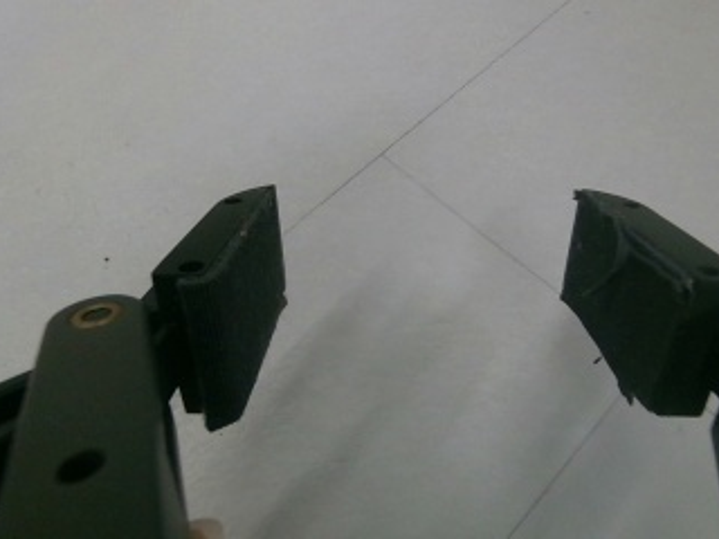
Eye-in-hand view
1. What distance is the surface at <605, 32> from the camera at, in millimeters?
About 160 millimeters
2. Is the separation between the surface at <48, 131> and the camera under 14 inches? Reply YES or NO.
YES
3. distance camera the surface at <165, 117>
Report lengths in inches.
About 6.5 inches
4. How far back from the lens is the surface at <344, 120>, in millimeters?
About 157 millimeters
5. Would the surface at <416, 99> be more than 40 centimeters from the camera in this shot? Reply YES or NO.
NO
